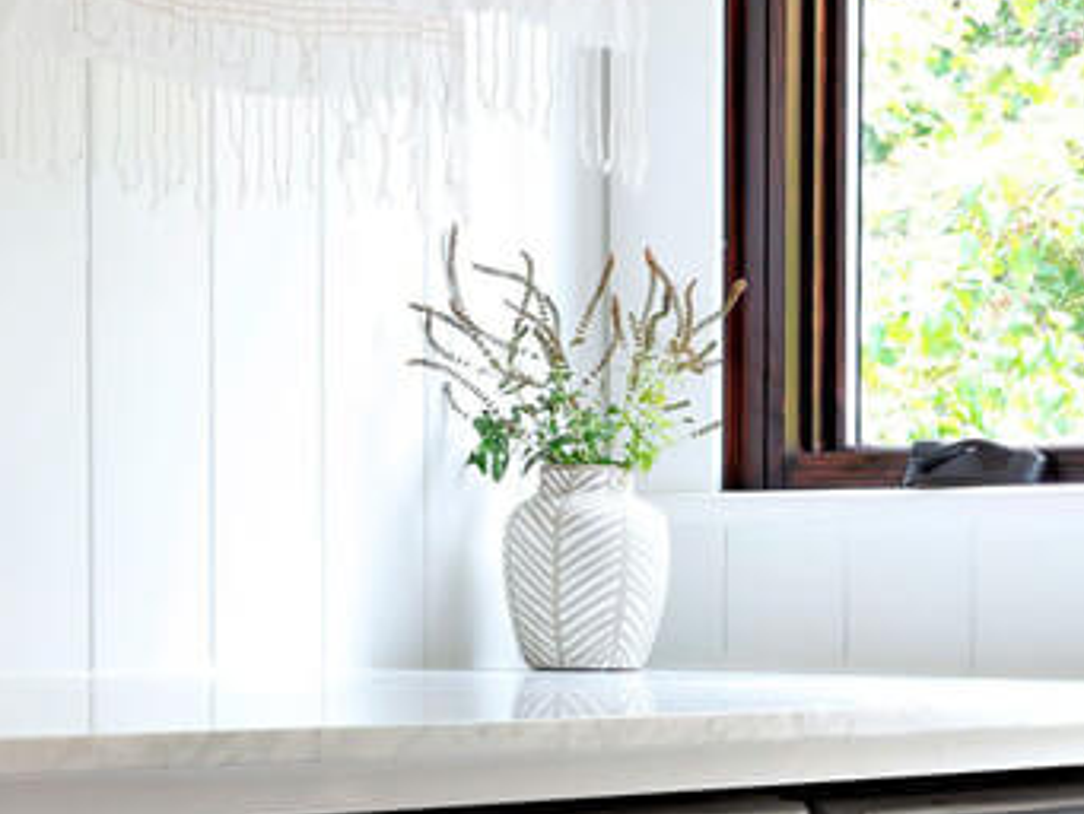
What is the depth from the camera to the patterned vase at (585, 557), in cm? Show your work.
Edge pixels: (585, 466), (585, 673)
True size across the line of sight ≈ 20.4 cm
Size in pixels = 673 − 466 = 207 px
Focal length ≈ 2790 px
Distance from the camera = focal length × true size / size in pixels = 2790 × 20.4 / 207 = 275.0 cm
